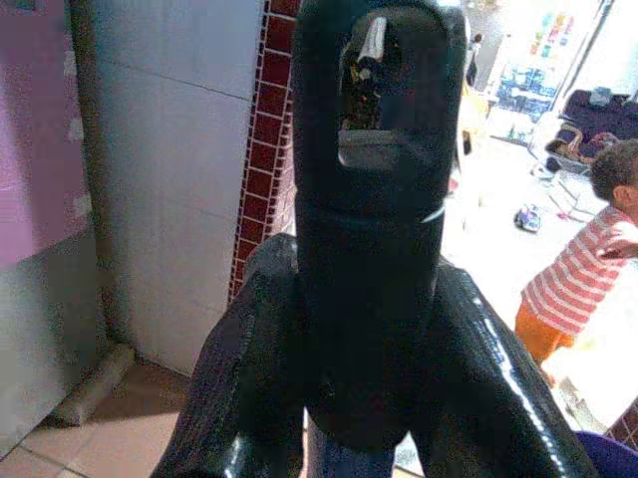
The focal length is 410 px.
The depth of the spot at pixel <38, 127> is sixty-three centimetres.
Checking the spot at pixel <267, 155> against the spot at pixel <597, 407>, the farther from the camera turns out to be the spot at pixel <597, 407>.
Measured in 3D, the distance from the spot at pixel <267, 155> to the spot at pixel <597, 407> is one hundred fifteen centimetres.
